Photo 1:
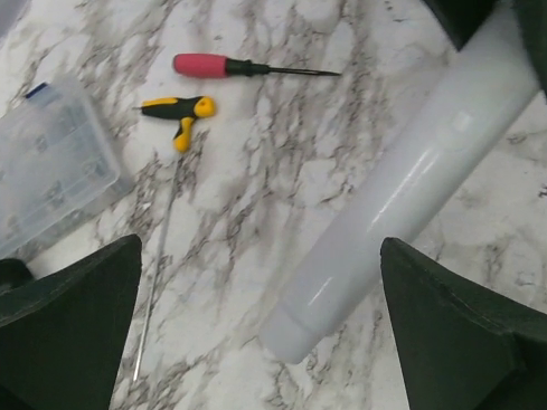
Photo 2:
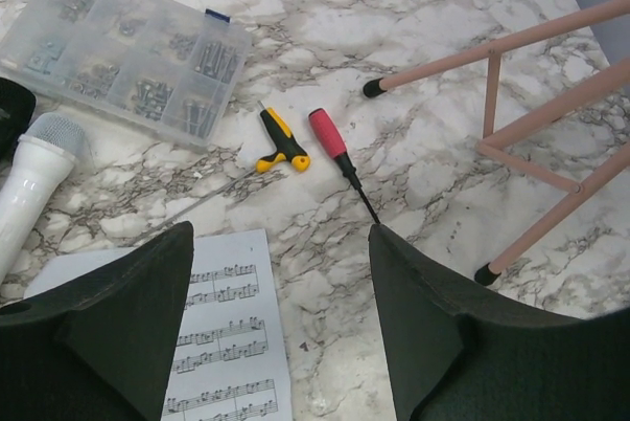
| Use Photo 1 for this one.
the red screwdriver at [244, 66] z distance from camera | 16.1 in |
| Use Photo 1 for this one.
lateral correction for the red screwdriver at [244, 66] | Left: 1.0 in |
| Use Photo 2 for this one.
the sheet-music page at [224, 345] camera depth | 14.6 in |
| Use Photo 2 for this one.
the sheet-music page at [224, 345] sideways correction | Left: 2.4 in |
